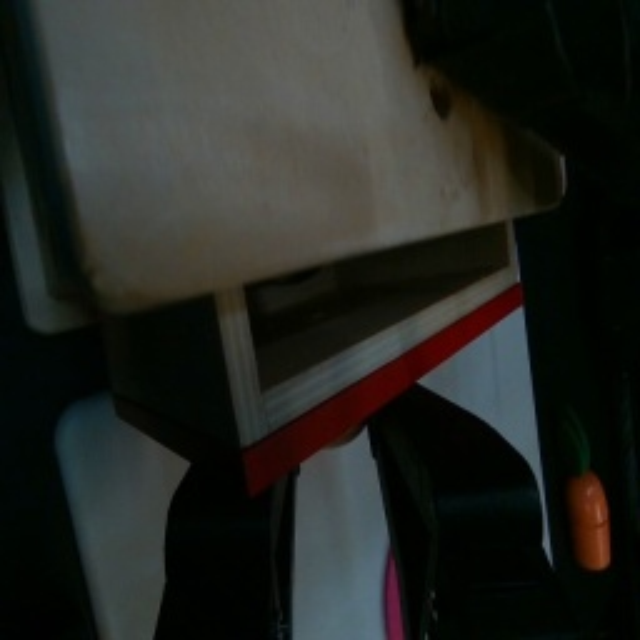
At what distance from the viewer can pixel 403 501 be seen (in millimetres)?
112

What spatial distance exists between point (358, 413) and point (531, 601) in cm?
4.3

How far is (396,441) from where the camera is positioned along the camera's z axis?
95mm

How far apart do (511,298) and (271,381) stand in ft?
0.287

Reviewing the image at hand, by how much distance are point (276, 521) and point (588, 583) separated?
1.396 feet

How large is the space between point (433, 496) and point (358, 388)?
26 mm

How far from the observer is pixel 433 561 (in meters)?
0.076

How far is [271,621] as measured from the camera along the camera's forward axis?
70 mm

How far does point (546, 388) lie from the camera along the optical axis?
1.065 ft

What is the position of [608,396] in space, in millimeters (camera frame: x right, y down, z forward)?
(306, 60, 410)

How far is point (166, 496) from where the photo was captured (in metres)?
0.150

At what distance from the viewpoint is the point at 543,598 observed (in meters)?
0.066

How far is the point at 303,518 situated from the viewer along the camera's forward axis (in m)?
0.183

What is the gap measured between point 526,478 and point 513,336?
0.241 meters

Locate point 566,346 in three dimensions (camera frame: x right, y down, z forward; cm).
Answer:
(22.2, 1.7, 34.9)

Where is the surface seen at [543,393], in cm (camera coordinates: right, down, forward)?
(18.6, 4.5, 32.2)

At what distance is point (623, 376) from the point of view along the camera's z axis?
40.9cm
